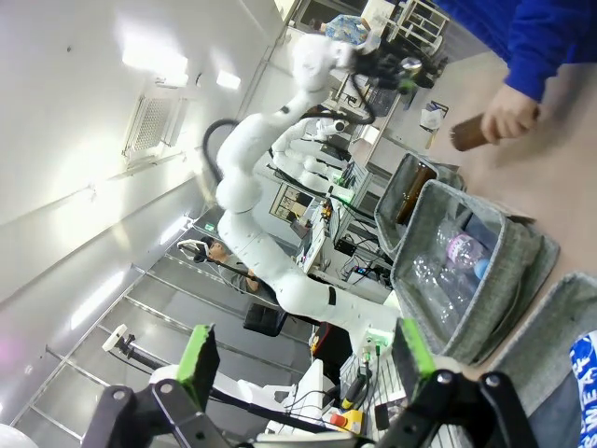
pixel x=134, y=104 range from camera (m) = 2.57
more remote of pixel x=131, y=295 and pixel x=318, y=417 = pixel x=131, y=295
pixel x=578, y=312 camera distance (m) = 0.27
viewer distance to pixel x=150, y=149 (m) = 3.13
depth at pixel x=335, y=242 (m) = 2.44
line length pixel x=134, y=104 to pixel x=318, y=417 (m) = 2.79
measured distance pixel x=110, y=283 to pixel x=150, y=149 (m) = 1.50
pixel x=110, y=283 distance from viewpoint (m) = 3.23
